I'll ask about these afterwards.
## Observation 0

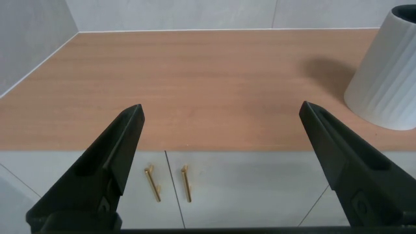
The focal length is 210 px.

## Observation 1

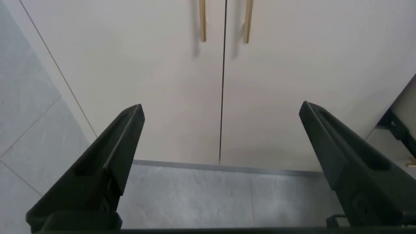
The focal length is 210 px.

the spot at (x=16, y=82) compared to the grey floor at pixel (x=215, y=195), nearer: The spot at (x=16, y=82)
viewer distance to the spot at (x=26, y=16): 418 millimeters
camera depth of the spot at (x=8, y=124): 427 millimeters
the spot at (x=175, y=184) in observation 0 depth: 540 millimeters
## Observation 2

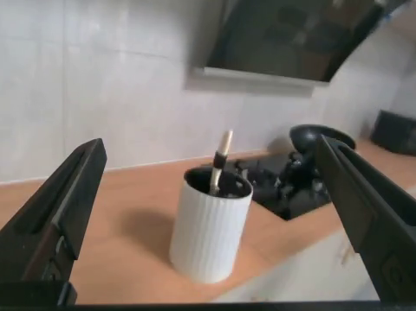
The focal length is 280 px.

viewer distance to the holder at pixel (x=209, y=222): 553 millimeters
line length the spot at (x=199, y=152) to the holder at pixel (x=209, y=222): 722 millimeters
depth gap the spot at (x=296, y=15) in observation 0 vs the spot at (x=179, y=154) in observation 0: 387 millimeters
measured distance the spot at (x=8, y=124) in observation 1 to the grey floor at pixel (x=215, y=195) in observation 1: 651 millimeters
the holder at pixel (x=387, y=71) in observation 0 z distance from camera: 394 millimeters
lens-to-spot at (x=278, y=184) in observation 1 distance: 840 millimeters
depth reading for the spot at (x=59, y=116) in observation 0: 486 millimeters
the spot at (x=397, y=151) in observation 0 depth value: 421 millimeters
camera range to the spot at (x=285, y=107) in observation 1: 552 millimeters
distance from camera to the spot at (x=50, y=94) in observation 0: 545 millimeters
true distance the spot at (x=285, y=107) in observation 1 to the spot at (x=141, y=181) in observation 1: 630 millimeters
